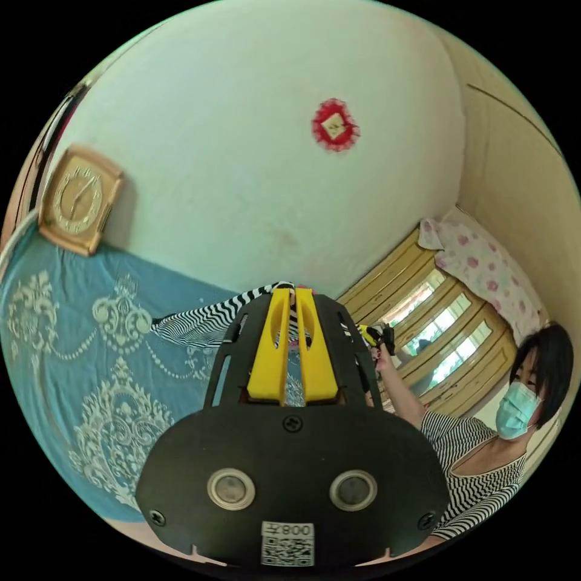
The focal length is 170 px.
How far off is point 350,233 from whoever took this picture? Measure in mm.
1175 mm
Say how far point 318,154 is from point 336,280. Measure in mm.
1114 mm
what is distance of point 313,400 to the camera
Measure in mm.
61 mm
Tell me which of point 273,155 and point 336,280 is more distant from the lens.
Point 336,280
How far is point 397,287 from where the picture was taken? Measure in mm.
1480 mm
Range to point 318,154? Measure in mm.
648 mm
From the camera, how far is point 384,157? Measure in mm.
768 mm
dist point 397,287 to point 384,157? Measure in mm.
1155 mm
